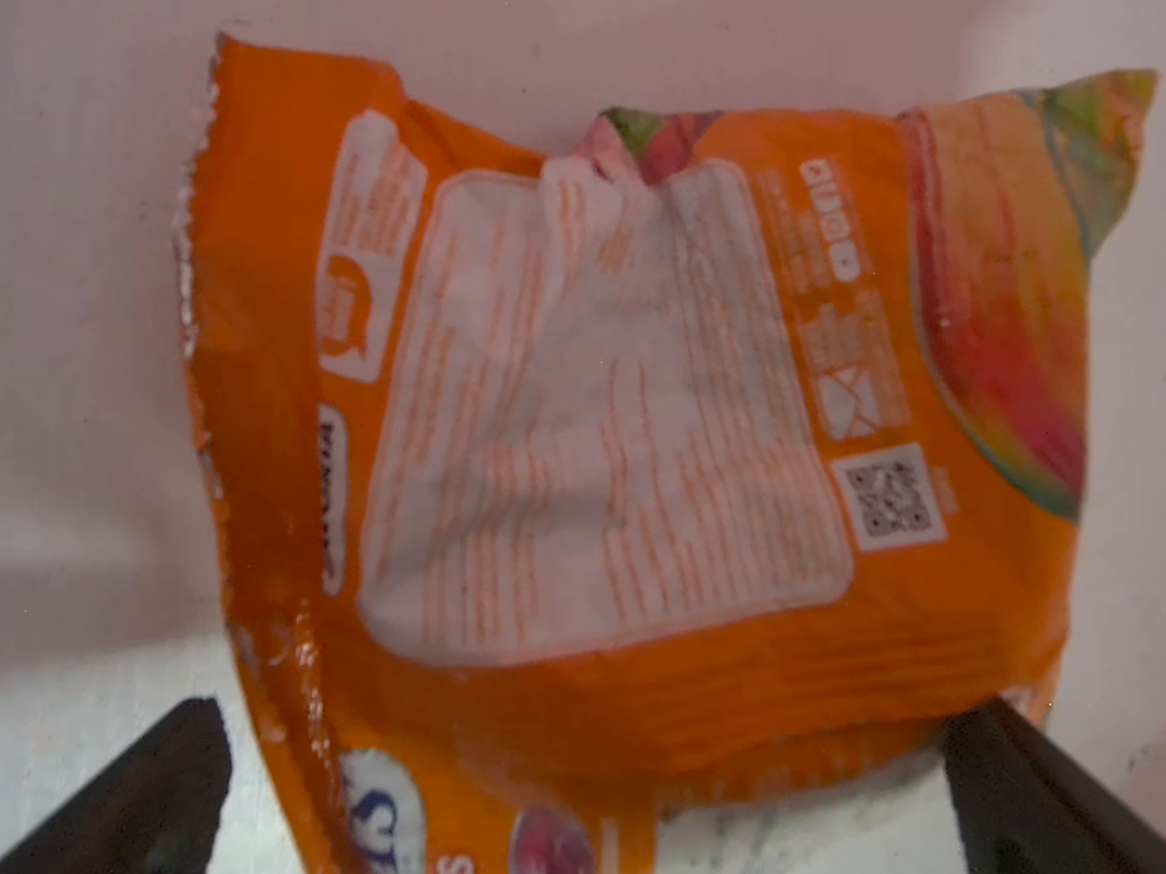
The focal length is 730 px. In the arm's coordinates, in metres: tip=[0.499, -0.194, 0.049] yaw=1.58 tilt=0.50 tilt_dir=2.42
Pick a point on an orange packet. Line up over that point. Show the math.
Orange packet: at (637, 414)
Going straight down, the gripper lands at: (569, 753)
Gap right in the image ≈ 0.009 m
Gap up in the image ≈ 0.041 m
Image right, in the arm's axes = (cos(yaw), sin(yaw)) = (cos(1.58), sin(1.58)) = (-0.009, 1.000)
Image up, in the arm's axes = (-sin(yaw), cos(yaw)) = (-1.000, -0.009)
Move = gap right · image right + gap up · image up = 0.009 · (-0.009, 1.000) + 0.041 · (-1.000, -0.009) = (-0.041, 0.009) m
Goal = tip + move = (0.499, -0.194) + (-0.041, 0.009) = (0.458, -0.185) m
Length of the move = √((-0.041)² + 0.009²) = 0.042 m
Lined up before the move (within 0.02 m)? 0.042 ≥ 0.02, so no
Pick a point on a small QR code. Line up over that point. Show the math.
Small QR code: at (890, 499)
Going straight down, the gripper lands at: (569, 753)
Gap right in the image ≈ 0.040 m
Gap up in the image ≈ 0.030 m
Image right, in the arm's axes = (cos(yaw), sin(yaw)) = (cos(1.58), sin(1.58)) = (-0.009, 1.000)
Image up, in the arm's axes = (-sin(yaw), cos(yaw)) = (-1.000, -0.009)
Move = gap right · image right + gap up · image up = 0.040 · (-0.009, 1.000) + 0.030 · (-1.000, -0.009) = (-0.030, 0.040) m
Goal = tip + move = (0.499, -0.194) + (-0.030, 0.040) = (0.469, -0.154) m
Length of the move = √((-0.030)² + 0.040²) = 0.050 m
Lined up before the move (within 0.02 m)? 0.050 ≥ 0.02, so no
